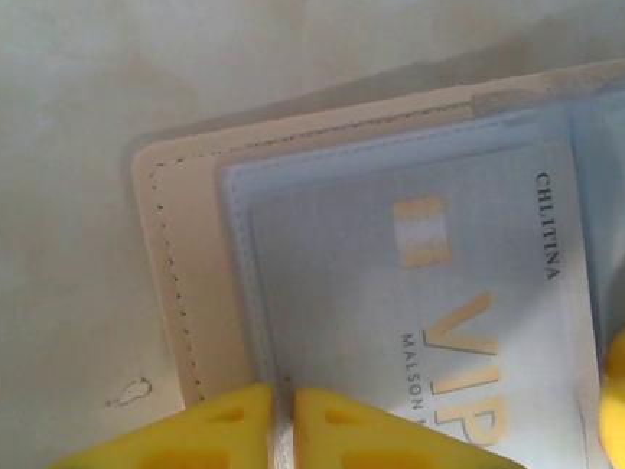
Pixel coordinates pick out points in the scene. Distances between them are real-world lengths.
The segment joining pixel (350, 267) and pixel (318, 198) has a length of 0.5 in.
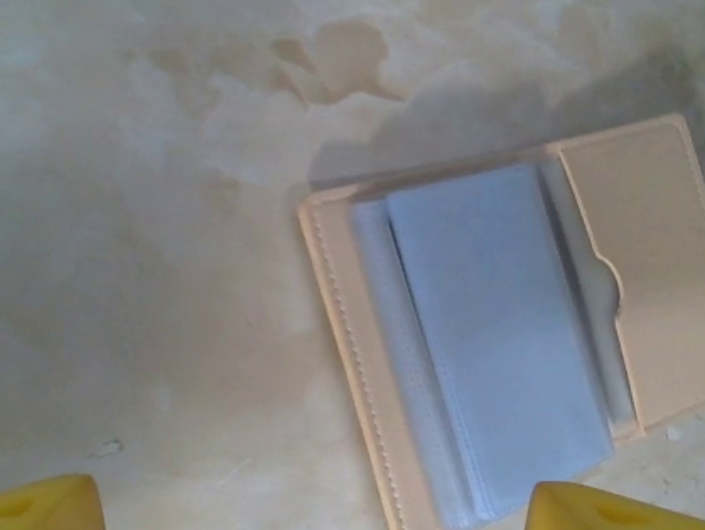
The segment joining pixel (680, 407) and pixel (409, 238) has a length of 4.9 in.
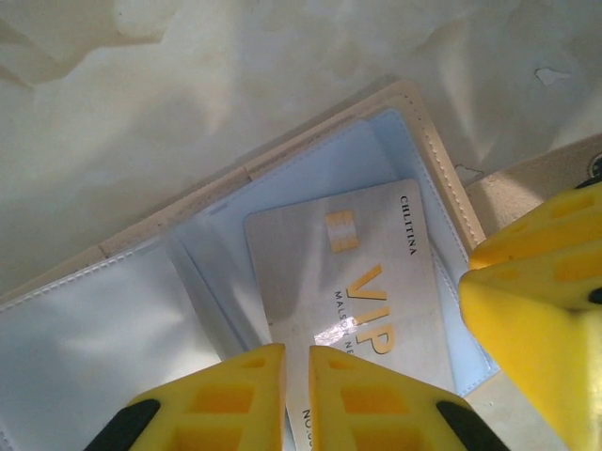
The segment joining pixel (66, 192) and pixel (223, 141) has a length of 1.7 in.
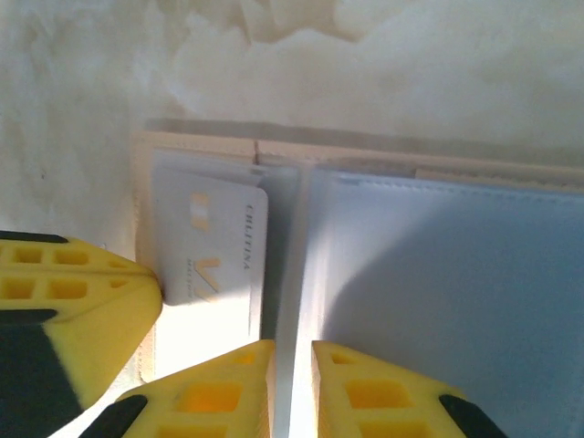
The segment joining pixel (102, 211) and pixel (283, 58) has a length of 4.1 in.
